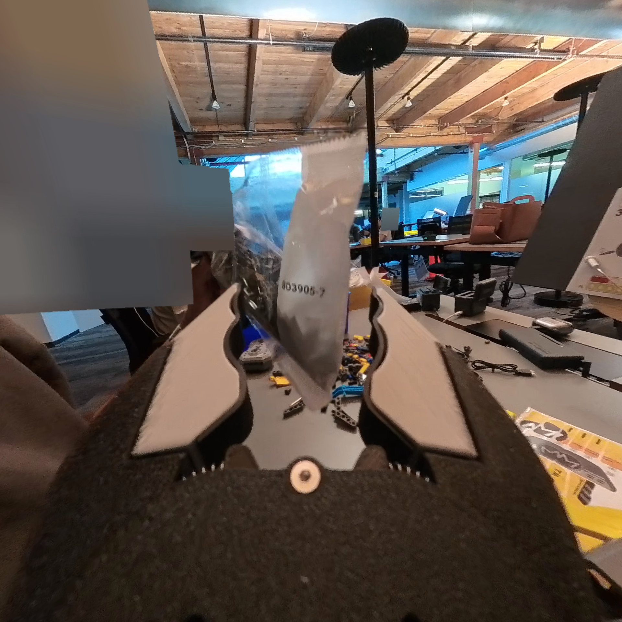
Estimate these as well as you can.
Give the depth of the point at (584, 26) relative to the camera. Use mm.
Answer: 2376 millimetres
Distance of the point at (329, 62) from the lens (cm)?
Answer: 396.4 centimetres
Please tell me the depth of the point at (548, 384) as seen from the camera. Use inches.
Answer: 14.8 inches
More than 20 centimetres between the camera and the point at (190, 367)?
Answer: no
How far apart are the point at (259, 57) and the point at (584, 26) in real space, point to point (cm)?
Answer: 334.0 centimetres
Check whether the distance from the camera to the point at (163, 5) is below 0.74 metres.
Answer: no
